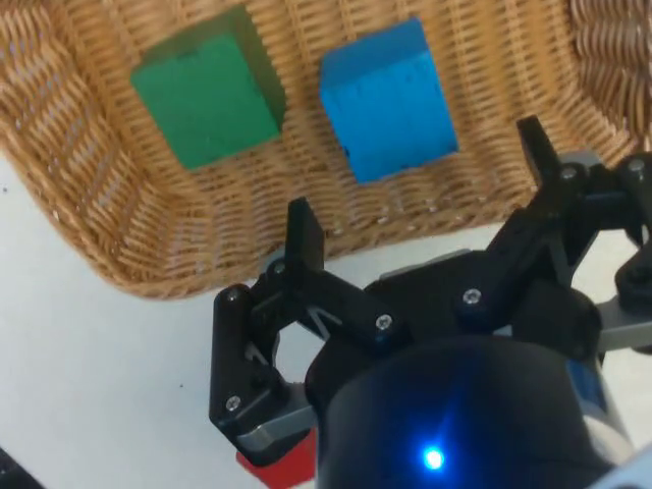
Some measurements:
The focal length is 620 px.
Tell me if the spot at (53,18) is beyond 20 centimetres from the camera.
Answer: yes
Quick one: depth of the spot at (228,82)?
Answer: 26.2 centimetres
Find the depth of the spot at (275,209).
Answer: 33.9 centimetres
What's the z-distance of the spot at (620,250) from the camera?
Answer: 38.7 centimetres
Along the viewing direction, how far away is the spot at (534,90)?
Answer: 31.6 centimetres
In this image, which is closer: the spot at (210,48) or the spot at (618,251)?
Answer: the spot at (210,48)
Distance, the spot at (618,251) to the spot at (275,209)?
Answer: 21.6 centimetres
